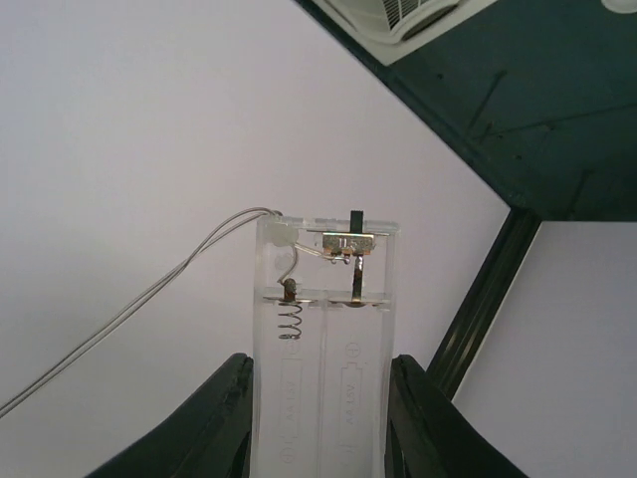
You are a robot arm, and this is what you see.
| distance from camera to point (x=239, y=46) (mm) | 362 |
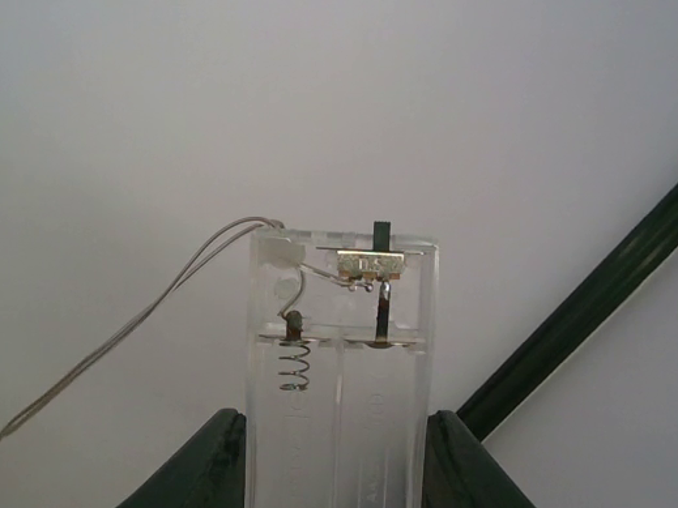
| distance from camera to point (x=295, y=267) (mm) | 90 |
